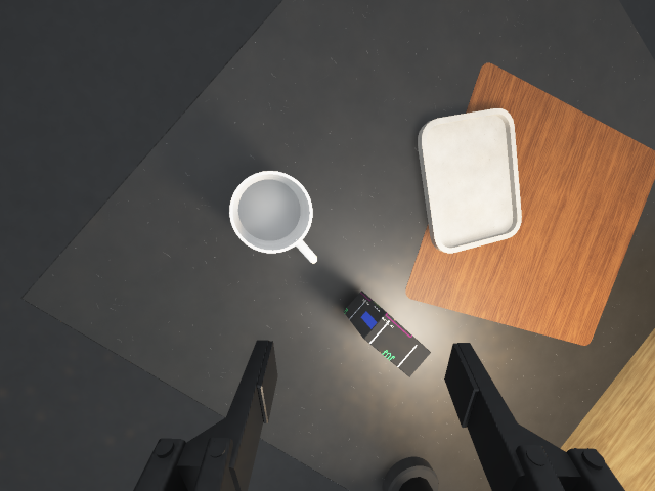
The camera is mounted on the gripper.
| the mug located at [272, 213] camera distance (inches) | 15 |
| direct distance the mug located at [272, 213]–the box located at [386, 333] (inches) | 8 |
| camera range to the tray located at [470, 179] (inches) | 17 |
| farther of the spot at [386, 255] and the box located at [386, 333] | spot at [386, 255] |
